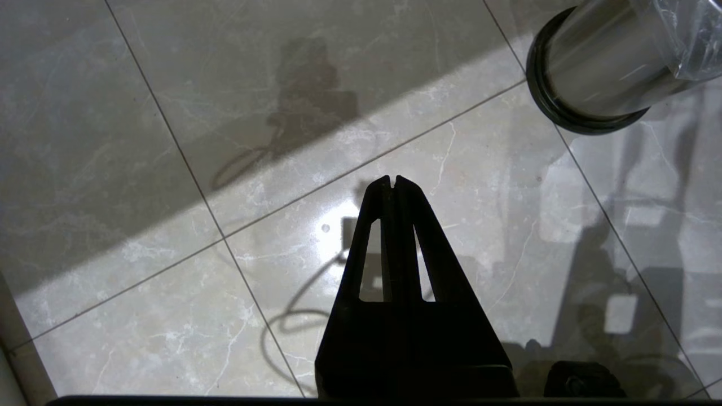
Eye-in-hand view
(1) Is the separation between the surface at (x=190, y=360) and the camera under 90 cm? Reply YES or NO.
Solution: YES.
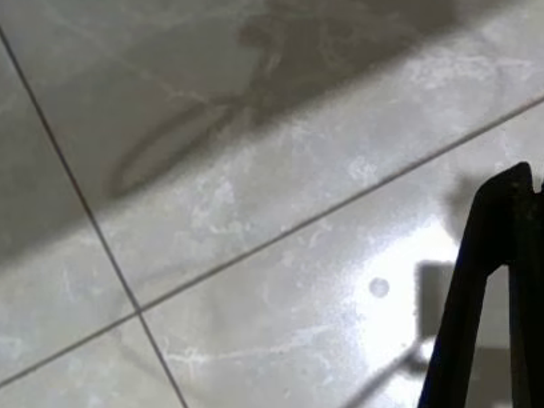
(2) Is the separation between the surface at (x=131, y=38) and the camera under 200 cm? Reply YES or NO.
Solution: YES.
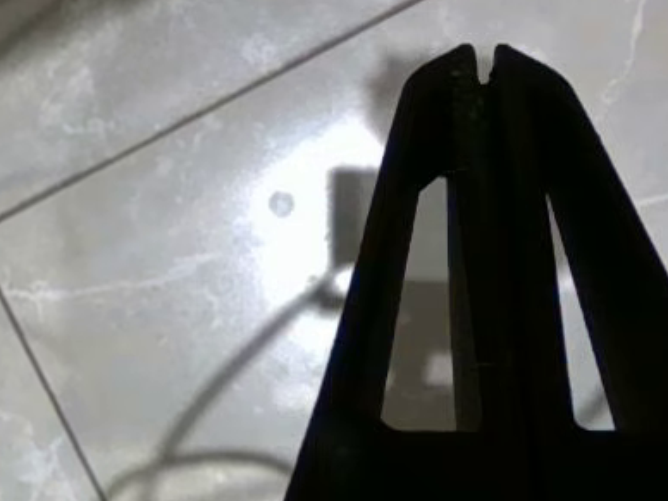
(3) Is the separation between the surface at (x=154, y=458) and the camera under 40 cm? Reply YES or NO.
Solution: NO.
